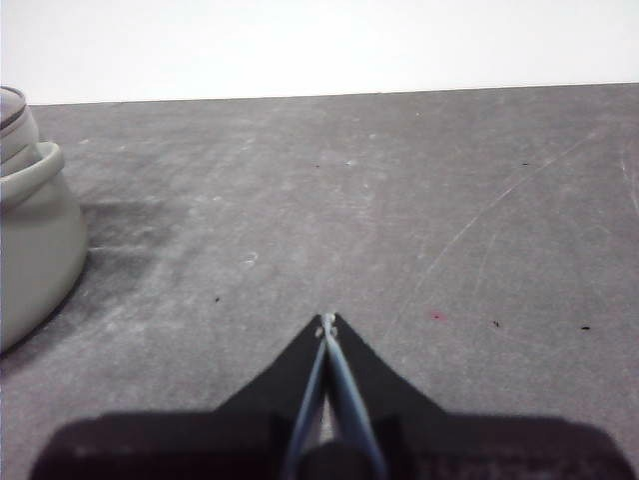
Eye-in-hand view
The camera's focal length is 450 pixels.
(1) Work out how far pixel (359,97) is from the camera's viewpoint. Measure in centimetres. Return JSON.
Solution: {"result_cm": 73.3}
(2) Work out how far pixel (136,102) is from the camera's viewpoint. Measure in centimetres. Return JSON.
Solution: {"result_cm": 82.3}
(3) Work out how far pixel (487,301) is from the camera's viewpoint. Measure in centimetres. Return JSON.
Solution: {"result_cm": 30.7}
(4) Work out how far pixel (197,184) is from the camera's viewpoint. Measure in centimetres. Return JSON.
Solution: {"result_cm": 50.5}
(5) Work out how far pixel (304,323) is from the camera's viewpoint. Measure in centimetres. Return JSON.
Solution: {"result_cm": 30.5}
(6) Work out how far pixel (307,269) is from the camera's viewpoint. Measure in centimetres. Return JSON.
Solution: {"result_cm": 35.5}
